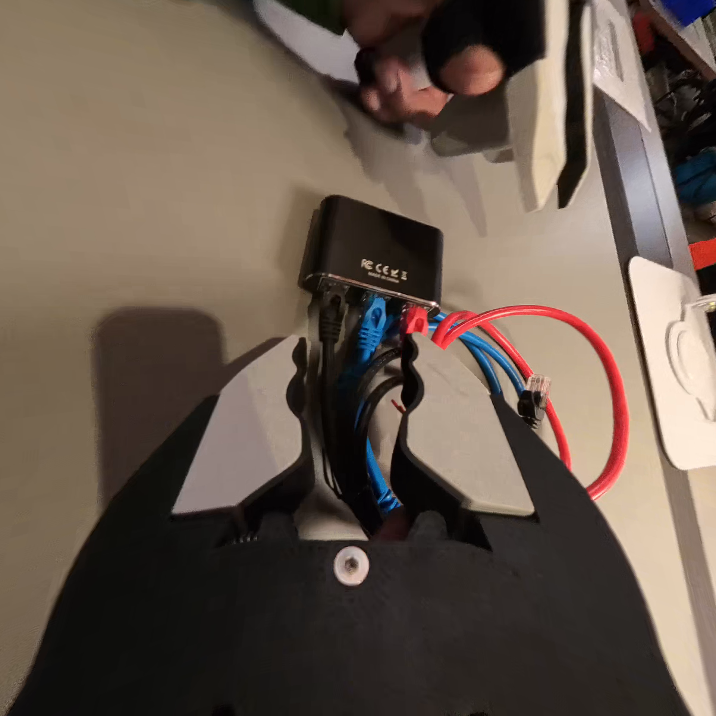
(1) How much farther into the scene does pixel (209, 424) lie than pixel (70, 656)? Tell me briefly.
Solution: Relative to the camera, pixel (209, 424) is deeper than pixel (70, 656) by 0.038 meters.
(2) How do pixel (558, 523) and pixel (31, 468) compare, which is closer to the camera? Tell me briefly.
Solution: Between pixel (558, 523) and pixel (31, 468), the lens is nearest to pixel (558, 523).
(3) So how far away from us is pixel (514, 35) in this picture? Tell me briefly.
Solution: Along the camera's viewing axis, pixel (514, 35) is 0.117 meters out.
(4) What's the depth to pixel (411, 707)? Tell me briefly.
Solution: Pixel (411, 707) is at a depth of 0.037 meters.
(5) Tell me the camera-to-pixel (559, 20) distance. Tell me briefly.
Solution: Seen from the camera, pixel (559, 20) lies at a depth of 0.119 meters.
